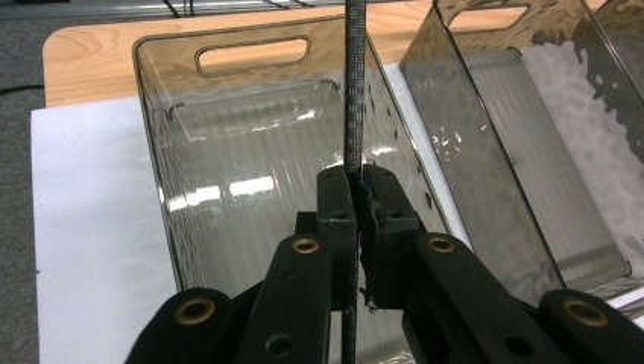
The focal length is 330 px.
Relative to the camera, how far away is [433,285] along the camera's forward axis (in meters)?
0.06

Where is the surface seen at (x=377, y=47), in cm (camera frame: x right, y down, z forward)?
(6.0, -14.7, 35.7)

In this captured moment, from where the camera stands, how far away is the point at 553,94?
1.105 ft

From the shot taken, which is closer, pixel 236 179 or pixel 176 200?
pixel 176 200

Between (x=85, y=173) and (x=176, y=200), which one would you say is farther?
(x=85, y=173)

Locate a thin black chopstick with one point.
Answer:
[353, 91]

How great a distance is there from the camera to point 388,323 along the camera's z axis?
0.25 meters

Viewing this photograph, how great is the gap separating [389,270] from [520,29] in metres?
0.36

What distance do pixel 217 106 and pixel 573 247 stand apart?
34.0cm

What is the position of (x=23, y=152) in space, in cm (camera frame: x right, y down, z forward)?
(-75.1, -7.6, 82.2)

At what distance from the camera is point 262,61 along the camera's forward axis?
0.898 ft

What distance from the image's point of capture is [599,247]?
302mm

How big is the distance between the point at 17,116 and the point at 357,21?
1.11 meters

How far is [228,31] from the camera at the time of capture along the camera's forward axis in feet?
0.71

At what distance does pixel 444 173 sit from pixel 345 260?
239 millimetres

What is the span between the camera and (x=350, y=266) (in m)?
0.08

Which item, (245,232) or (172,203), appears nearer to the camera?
(172,203)

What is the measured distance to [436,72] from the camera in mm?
274
